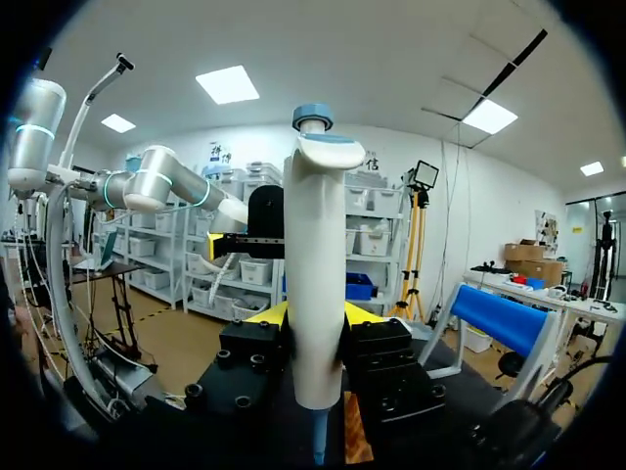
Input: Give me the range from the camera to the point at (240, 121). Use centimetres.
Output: 256 cm
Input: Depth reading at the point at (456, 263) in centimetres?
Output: 234 cm
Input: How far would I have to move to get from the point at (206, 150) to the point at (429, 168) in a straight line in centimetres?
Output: 294 cm
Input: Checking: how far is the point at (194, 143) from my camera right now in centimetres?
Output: 266 cm
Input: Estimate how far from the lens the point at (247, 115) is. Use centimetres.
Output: 238 cm
